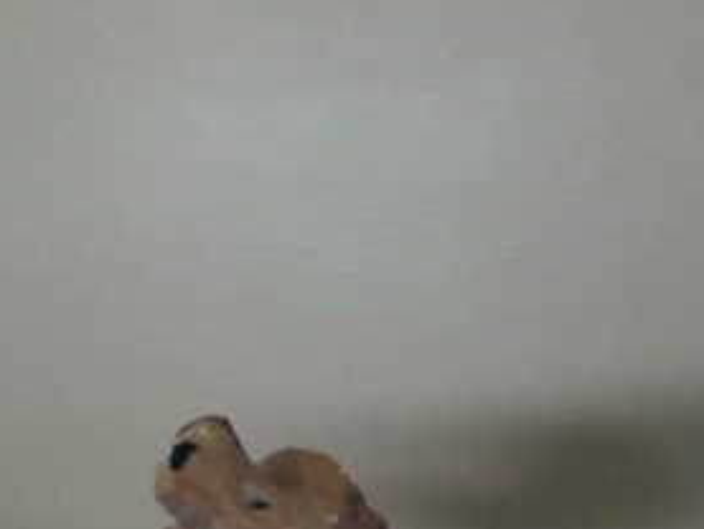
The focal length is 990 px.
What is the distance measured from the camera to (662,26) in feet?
0.842

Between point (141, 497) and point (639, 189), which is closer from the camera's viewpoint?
point (639, 189)

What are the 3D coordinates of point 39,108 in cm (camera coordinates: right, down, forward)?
(-8.9, -4.5, 28.2)

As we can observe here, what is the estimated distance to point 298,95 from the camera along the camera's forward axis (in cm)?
27.1

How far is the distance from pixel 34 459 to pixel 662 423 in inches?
6.87

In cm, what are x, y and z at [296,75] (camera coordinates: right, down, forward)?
(-1.5, -5.2, 27.1)

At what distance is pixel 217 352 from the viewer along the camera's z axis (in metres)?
0.275

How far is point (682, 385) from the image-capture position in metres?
0.256

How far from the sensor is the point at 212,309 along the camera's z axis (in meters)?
0.275

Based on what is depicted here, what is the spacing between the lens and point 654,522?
0.844 ft

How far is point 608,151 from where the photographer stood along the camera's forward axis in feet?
0.849

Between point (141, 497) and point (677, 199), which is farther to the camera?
point (141, 497)

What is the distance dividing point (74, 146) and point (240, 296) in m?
0.064

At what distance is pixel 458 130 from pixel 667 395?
3.49 inches

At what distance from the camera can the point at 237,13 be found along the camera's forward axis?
274mm

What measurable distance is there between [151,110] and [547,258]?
11.7 cm

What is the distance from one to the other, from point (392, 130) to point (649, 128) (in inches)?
2.67

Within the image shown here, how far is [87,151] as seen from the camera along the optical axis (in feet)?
0.920

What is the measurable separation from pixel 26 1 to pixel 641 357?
0.198m

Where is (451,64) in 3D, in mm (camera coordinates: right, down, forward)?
(27, -54, 265)
